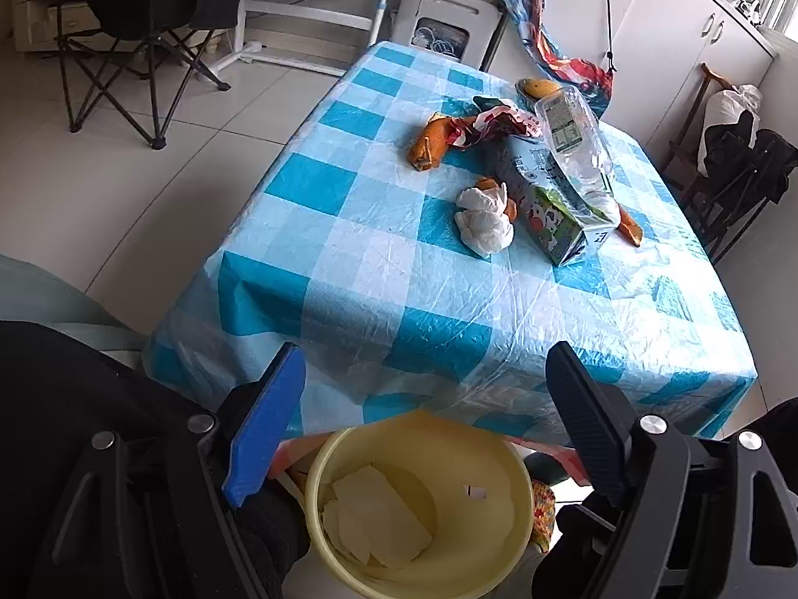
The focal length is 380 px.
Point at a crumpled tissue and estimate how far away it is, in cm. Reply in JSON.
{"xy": [483, 218], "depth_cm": 26.0}
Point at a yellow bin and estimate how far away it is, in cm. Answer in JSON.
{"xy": [504, 469], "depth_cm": 34.5}
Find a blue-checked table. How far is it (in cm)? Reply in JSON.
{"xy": [364, 268], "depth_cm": 22.2}
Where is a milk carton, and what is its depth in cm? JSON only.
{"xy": [554, 218], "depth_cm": 27.2}
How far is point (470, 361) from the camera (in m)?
0.220
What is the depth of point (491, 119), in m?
0.314
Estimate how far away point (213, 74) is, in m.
1.156
